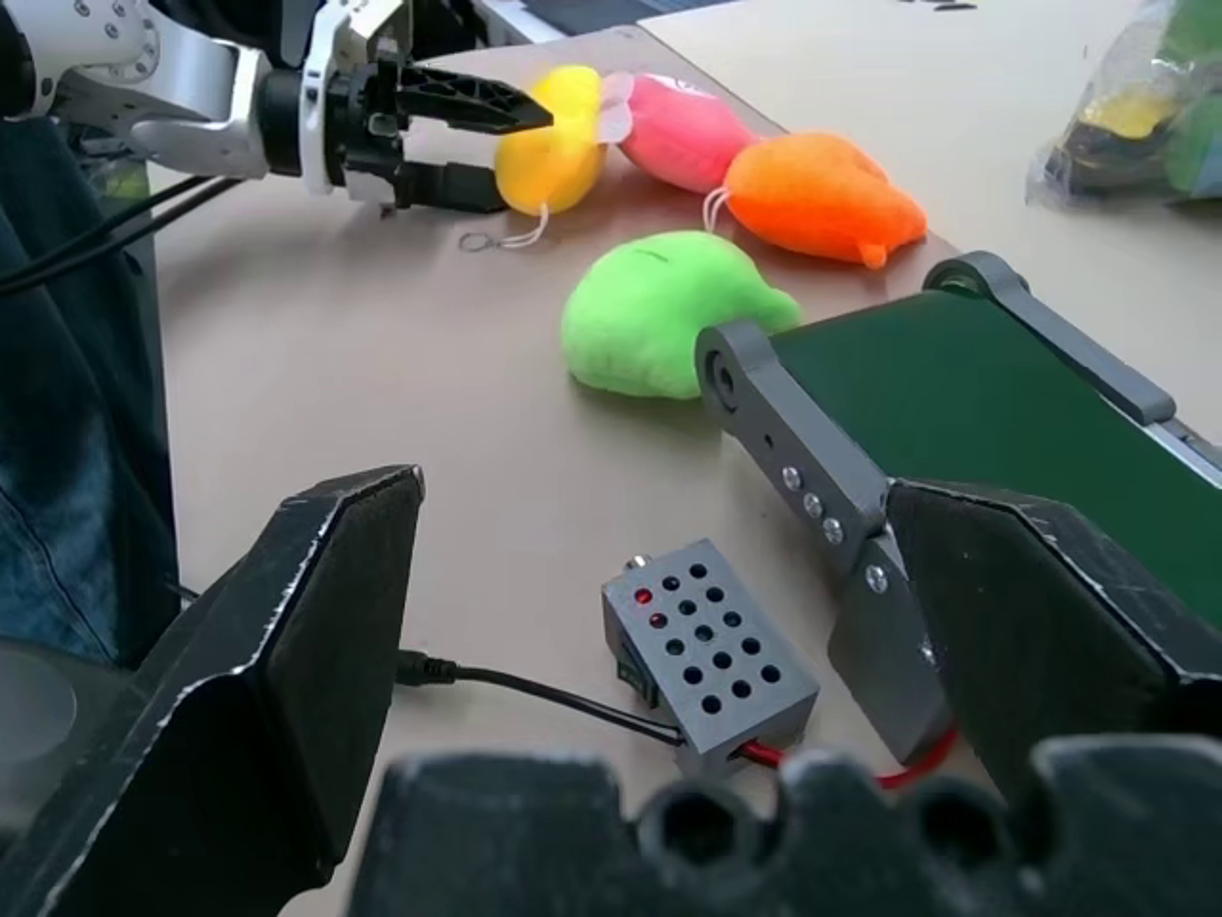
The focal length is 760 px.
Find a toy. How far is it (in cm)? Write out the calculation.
Pixel: (638, 310)
Edge pixels: (578, 379), (746, 256)
Span in the image = √((746 - 578)² + (379 - 256)²) = 208 px
Real span ≈ 8.9 cm
Depth = focal length · real span / span in the image = 760 · 8.9 / 208 = 32.5 cm
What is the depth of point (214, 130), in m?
0.37
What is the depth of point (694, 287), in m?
0.31
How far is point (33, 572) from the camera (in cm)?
66.6
